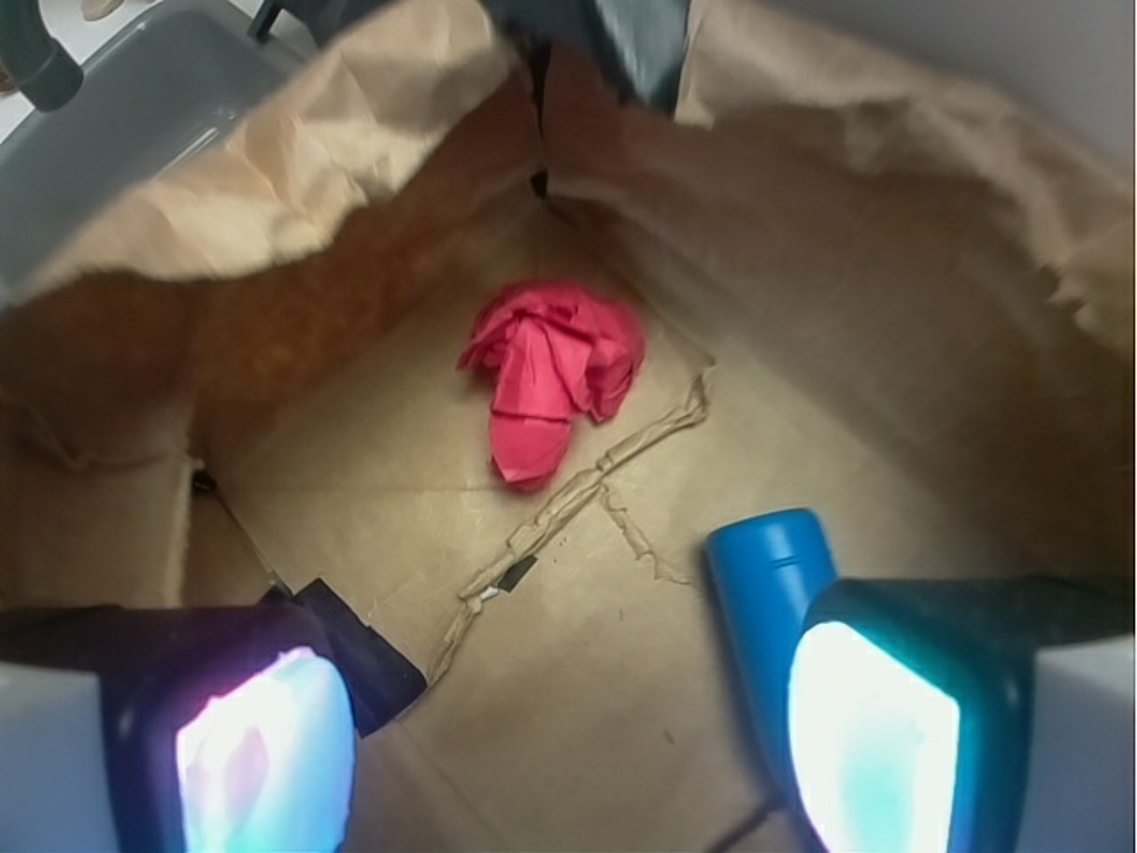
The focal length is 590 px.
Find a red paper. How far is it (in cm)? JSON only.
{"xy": [562, 347], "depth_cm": 16.6}
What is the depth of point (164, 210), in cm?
9.5
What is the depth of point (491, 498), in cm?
19.8
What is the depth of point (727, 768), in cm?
17.5
